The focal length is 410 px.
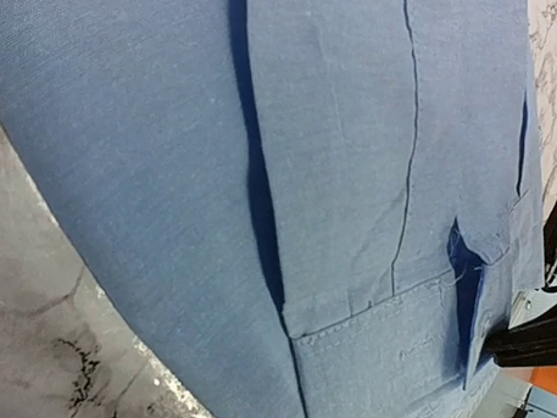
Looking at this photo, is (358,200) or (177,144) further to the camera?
(358,200)

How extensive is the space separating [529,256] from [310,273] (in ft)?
0.733

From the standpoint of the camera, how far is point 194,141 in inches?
3.50

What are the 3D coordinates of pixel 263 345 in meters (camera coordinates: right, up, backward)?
(-0.004, -0.040, -0.116)

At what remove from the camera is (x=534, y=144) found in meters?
0.233

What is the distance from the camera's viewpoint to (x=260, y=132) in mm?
99

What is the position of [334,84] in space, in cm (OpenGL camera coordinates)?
(1.5, 3.4, -10.7)

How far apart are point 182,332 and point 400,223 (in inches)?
3.22

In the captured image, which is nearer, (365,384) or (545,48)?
(365,384)

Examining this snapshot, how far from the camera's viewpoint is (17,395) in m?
0.072

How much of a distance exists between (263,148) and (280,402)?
0.274 feet

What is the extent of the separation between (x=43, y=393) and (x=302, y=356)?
0.080m

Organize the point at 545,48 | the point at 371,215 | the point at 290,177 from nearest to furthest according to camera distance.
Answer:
the point at 290,177 → the point at 371,215 → the point at 545,48

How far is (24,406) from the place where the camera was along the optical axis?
0.239 ft

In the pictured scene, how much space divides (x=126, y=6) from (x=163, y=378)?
0.088 m

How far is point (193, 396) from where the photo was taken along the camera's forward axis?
0.344 feet

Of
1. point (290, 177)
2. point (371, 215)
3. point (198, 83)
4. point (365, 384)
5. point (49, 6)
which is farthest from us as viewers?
point (365, 384)

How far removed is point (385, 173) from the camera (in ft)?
0.418

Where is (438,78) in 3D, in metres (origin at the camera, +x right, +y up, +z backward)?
(0.057, 0.048, -0.135)

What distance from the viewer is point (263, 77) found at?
9.5 centimetres

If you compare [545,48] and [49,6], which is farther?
[545,48]

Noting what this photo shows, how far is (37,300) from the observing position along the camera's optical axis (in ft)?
0.239

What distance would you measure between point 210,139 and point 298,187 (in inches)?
1.13
